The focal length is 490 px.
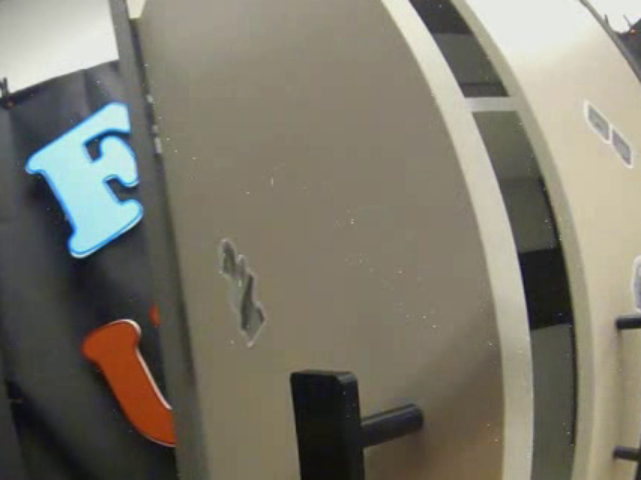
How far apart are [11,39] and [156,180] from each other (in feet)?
5.467

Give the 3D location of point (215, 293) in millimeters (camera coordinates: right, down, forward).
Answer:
(-65, 38, 296)

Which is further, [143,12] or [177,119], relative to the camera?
[143,12]

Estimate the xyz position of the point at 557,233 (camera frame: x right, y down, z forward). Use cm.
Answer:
(34.7, -2.8, 63.6)

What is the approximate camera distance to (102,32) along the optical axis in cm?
142.3

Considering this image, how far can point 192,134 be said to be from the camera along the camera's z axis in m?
0.313

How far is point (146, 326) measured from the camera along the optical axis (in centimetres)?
89.0

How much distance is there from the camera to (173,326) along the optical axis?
32.8cm

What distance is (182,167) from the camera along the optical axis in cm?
33.3

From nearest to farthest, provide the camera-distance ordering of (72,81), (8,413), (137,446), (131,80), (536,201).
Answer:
(131,80) < (536,201) < (8,413) < (137,446) < (72,81)

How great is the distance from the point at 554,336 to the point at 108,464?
0.894 meters

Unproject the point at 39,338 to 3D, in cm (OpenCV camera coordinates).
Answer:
(-57.4, 22.3, 86.2)

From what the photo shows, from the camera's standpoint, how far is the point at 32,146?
95.6 cm

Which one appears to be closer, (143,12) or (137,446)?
(143,12)

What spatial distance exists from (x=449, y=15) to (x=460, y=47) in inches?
3.27

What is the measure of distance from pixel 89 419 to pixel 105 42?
4.408 feet

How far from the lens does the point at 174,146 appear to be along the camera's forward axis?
13.38 inches

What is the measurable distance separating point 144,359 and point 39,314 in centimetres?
25.7

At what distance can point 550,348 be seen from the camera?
61.6cm

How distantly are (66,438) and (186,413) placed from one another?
0.746 metres

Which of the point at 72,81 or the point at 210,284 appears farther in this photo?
the point at 72,81

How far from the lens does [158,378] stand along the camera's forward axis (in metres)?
0.865

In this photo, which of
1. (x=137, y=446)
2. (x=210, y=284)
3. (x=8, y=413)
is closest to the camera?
(x=210, y=284)
